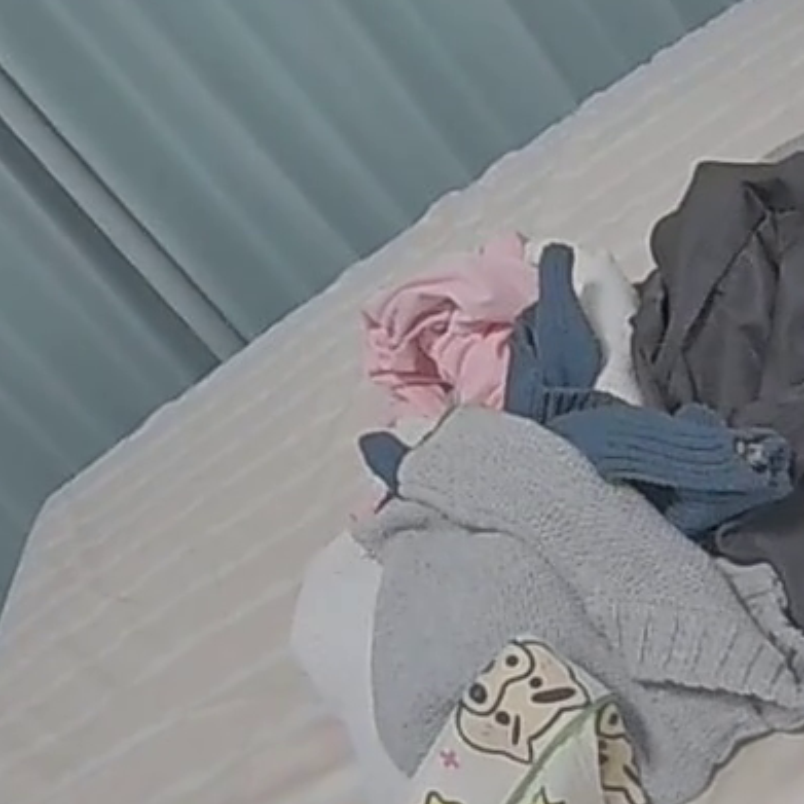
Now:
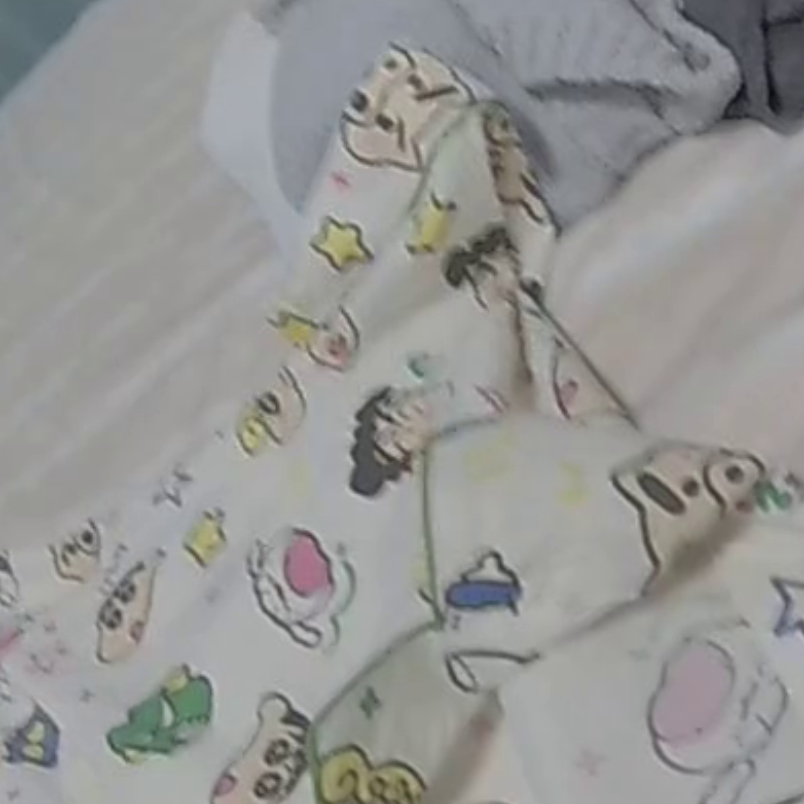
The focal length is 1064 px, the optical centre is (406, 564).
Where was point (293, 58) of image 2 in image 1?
[396, 594]
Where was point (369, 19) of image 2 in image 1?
[480, 584]
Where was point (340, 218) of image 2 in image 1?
[444, 794]
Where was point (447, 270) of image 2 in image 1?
out of view
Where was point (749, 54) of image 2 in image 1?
out of view
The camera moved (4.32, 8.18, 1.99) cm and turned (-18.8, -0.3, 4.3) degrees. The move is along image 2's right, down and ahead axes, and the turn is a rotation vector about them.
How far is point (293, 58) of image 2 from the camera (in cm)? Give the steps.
In image 1: (396, 594)
Lens distortion: too large to triangulate
Estimated depth ~ 44.0 cm
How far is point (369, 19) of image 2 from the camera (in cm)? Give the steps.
In image 1: (480, 584)
Lens distortion: too large to triangulate
Estimated depth ~ 40.1 cm
